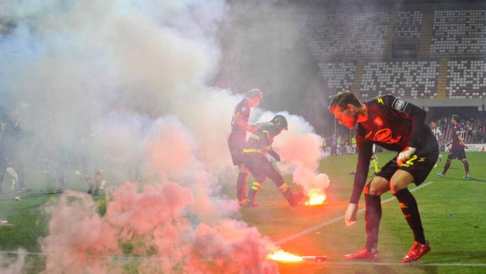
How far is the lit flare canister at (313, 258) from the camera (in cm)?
645.3
